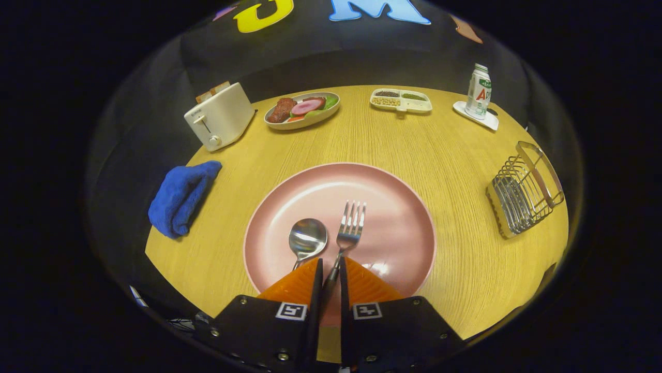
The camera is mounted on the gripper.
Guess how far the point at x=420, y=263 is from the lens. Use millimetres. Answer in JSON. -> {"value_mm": 133}
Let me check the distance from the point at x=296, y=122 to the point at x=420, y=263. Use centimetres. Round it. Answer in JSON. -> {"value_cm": 33}
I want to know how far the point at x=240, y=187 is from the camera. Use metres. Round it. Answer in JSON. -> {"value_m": 0.26}
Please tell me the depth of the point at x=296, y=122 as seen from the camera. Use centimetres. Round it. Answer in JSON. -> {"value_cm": 30}
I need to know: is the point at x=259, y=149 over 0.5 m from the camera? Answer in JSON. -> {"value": false}
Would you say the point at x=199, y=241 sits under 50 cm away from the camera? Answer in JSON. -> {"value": true}
